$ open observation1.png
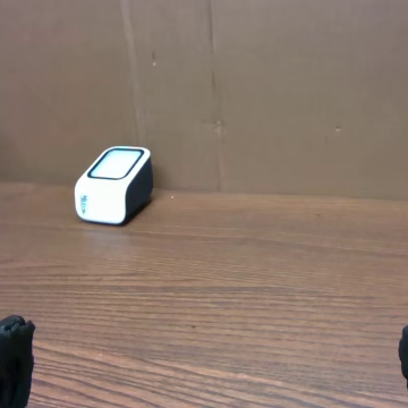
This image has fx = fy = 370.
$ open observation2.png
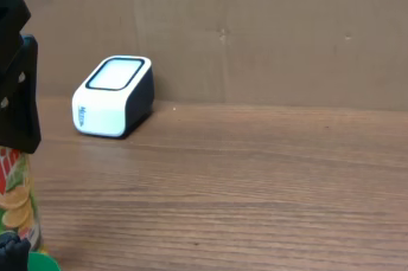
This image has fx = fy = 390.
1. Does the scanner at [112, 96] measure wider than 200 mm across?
no
